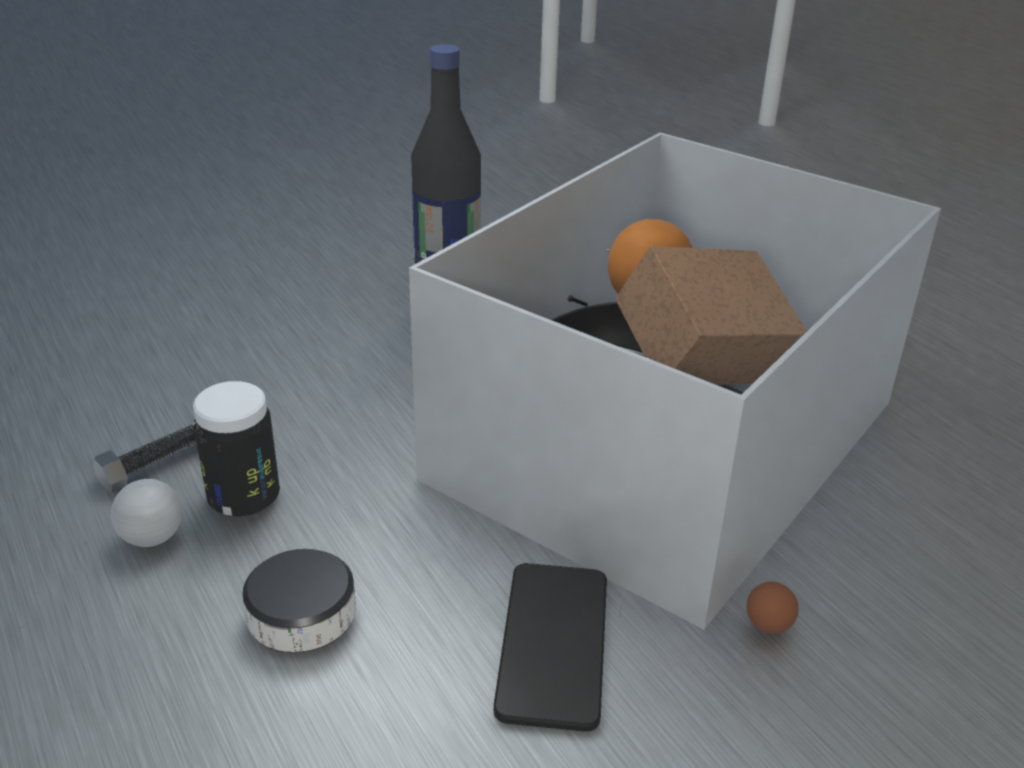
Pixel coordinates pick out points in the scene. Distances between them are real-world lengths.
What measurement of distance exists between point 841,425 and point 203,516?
0.578 meters

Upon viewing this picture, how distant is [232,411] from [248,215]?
631mm

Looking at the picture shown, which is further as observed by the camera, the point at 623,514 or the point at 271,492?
the point at 271,492

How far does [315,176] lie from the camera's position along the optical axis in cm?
156.3

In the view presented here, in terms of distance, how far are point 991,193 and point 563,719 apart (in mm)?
1177

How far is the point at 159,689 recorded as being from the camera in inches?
30.49

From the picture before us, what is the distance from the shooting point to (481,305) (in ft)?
2.714

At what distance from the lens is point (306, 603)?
80.1 centimetres

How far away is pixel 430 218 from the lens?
1155 millimetres

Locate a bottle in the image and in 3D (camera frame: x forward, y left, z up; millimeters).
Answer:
[444,164], at (1119, 71, 232)

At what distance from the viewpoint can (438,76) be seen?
109.0cm

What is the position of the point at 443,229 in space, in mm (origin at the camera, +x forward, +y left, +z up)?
(1158, 75, 169)

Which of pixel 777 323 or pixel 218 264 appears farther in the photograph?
pixel 218 264

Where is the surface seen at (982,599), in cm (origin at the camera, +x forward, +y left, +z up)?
(86.9, -38.6, -17.7)

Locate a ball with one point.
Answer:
[146,512]

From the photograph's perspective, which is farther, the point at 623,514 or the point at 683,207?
the point at 683,207

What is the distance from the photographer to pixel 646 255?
86.8 centimetres

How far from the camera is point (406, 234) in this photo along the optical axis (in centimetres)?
140.9

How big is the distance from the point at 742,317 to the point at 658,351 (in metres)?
0.072
